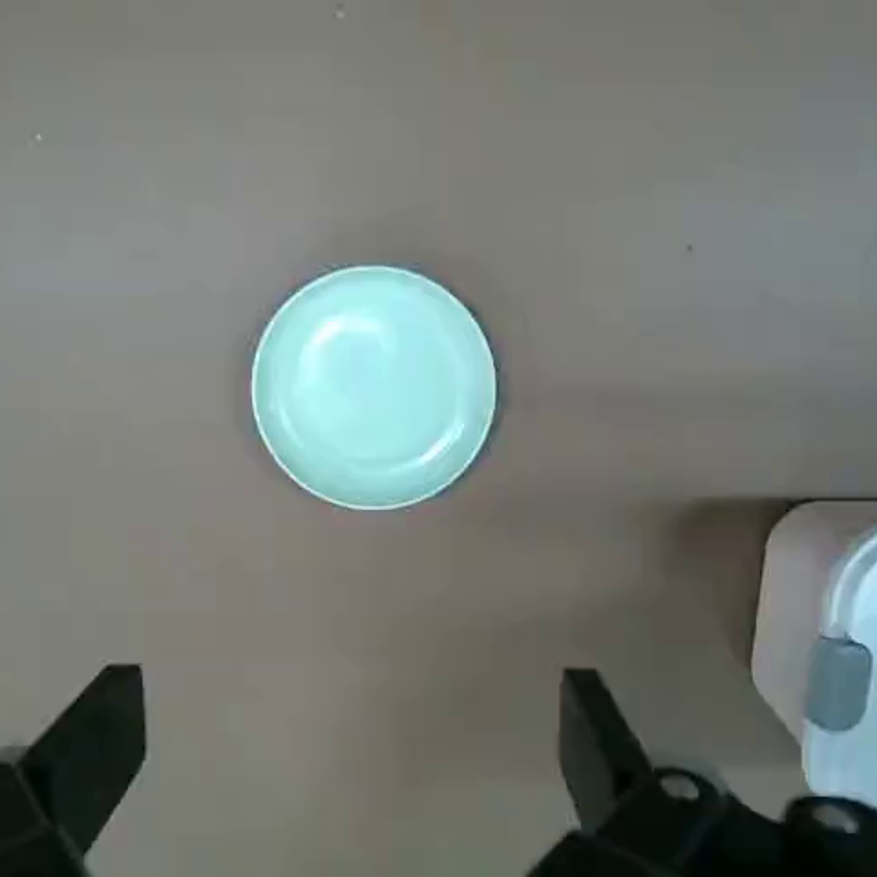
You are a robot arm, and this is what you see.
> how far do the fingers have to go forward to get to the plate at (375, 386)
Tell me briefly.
About 44.7 cm along the axis.
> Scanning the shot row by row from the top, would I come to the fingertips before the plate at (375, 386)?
No.
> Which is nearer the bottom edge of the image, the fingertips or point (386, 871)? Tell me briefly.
Point (386, 871) is closer to the bottom edge than the fingertips.
